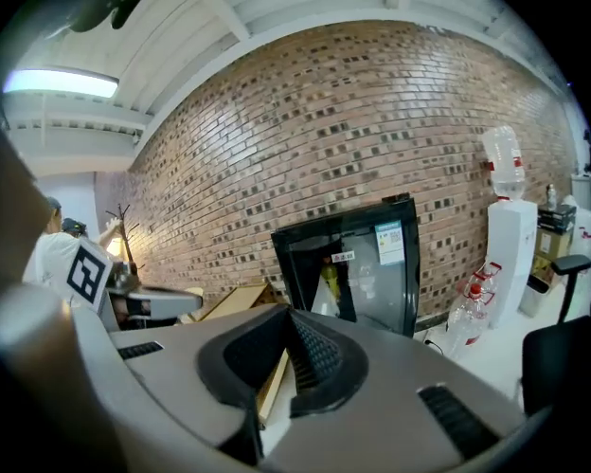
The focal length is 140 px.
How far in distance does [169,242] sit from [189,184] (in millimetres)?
716

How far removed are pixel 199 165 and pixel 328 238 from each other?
3.762ft

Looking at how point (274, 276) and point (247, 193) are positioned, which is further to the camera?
point (274, 276)

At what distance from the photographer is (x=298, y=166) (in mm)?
765

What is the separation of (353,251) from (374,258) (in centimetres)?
5.8

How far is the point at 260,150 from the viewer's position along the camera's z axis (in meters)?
0.79

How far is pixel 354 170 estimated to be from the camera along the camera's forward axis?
2.296 feet

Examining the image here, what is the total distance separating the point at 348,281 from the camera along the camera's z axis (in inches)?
21.88

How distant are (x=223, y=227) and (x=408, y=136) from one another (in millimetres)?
1321

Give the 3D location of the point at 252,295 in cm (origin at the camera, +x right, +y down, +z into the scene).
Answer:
(-27.1, 37.3, 84.7)

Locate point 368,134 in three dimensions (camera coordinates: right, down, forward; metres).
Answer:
(0.405, -0.555, 0.631)

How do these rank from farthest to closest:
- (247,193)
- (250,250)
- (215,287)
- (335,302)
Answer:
(215,287) → (250,250) → (247,193) → (335,302)

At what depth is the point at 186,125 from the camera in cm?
86.0

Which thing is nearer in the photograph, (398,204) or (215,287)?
(398,204)

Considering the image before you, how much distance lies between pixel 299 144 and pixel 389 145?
504 millimetres

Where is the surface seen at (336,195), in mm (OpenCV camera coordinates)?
(228, -224, 756)

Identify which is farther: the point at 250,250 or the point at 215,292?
the point at 215,292

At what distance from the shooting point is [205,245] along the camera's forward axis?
3.496 ft

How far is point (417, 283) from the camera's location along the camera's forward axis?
31.2 centimetres

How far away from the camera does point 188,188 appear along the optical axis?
3.243 feet

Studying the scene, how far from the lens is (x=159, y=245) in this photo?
1277mm

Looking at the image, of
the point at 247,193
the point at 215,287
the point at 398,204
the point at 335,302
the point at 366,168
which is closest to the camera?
the point at 398,204

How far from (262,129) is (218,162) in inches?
15.56
